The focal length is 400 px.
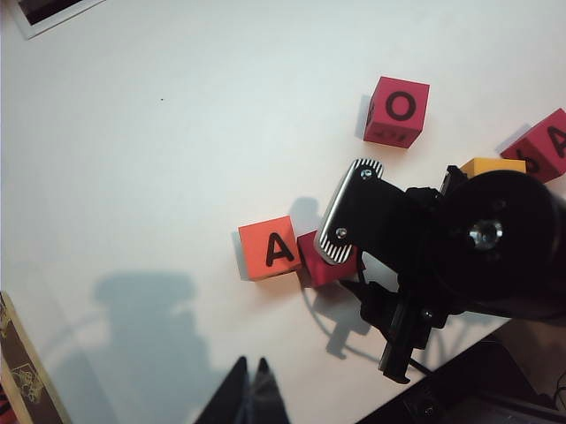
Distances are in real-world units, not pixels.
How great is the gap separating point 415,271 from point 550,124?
0.253 meters

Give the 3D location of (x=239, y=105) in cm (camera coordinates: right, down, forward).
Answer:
(-5.9, -12.4, 46.2)

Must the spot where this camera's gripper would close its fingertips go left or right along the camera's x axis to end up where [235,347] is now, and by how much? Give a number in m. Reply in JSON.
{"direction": "left", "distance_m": 0.047}

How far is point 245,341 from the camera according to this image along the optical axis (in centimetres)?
41.1

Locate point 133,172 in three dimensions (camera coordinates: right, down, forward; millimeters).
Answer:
(-175, -45, 448)

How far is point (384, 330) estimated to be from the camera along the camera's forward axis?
290 mm

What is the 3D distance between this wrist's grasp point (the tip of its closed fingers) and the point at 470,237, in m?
0.148

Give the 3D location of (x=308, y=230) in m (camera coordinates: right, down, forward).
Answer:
(0.019, 0.019, 0.432)

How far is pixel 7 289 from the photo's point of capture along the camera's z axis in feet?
1.392

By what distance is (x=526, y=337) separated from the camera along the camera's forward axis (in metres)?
1.150

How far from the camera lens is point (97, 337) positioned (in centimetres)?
41.4

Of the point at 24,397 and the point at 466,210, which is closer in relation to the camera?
the point at 466,210

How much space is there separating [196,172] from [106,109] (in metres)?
0.131

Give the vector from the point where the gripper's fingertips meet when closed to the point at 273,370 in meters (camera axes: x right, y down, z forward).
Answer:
(-0.008, 0.121, 0.310)

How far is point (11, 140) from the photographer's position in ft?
1.499

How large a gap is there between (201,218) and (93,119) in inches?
6.79

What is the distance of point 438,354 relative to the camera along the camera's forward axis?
406 millimetres

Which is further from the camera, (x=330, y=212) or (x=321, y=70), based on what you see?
(x=321, y=70)

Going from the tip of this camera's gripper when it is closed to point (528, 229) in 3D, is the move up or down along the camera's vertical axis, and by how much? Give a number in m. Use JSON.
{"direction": "up", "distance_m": 0.031}

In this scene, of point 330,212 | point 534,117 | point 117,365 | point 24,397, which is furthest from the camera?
point 534,117

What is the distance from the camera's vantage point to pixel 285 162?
0.448m

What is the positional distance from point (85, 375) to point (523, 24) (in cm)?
62.4

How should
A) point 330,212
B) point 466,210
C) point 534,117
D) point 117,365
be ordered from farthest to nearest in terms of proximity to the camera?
point 534,117, point 117,365, point 330,212, point 466,210

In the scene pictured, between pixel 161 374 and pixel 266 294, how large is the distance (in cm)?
13.1

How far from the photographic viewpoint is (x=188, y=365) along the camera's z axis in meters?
0.407

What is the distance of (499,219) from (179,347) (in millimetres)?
333

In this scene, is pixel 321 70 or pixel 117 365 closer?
pixel 117 365
